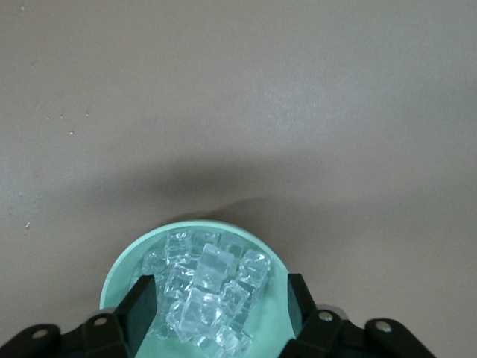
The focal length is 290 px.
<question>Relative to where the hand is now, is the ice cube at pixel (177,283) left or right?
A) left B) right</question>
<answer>A</answer>
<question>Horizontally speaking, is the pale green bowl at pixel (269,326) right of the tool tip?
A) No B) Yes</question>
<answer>B</answer>
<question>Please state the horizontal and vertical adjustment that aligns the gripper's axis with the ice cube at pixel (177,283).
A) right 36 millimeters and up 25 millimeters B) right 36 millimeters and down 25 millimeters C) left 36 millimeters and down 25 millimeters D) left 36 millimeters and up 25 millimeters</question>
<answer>C</answer>
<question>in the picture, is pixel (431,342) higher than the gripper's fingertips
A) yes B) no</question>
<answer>B</answer>
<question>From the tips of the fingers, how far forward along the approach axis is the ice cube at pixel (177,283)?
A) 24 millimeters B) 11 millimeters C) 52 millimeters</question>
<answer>C</answer>
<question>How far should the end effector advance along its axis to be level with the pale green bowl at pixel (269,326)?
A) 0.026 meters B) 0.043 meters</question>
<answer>B</answer>
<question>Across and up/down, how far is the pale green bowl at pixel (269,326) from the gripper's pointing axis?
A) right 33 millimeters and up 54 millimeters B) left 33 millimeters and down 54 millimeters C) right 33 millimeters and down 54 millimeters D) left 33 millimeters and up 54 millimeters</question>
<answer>C</answer>
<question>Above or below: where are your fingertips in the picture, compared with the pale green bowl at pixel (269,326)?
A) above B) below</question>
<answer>A</answer>
